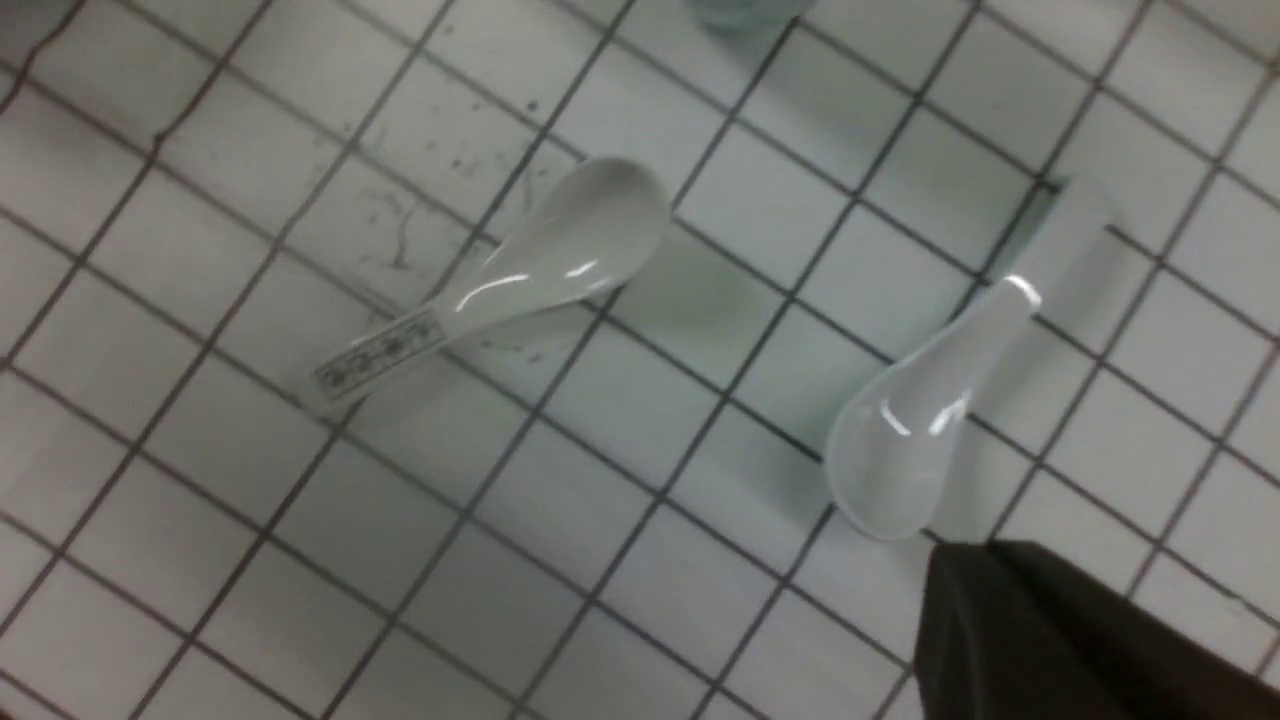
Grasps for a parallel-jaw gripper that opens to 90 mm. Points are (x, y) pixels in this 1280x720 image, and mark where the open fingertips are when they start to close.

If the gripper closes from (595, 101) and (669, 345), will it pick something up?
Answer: Yes

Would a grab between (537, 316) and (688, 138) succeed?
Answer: No

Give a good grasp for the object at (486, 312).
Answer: [[570, 133], [634, 332]]

